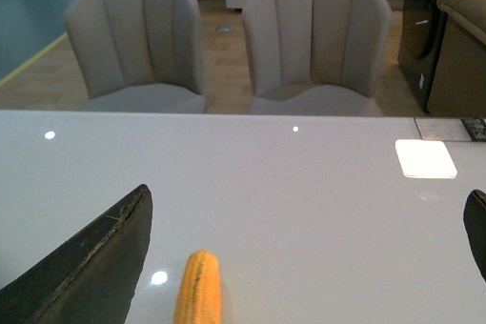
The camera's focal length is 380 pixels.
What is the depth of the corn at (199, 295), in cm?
38.9
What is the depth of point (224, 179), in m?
0.622
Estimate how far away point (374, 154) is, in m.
0.669
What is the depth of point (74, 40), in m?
1.230
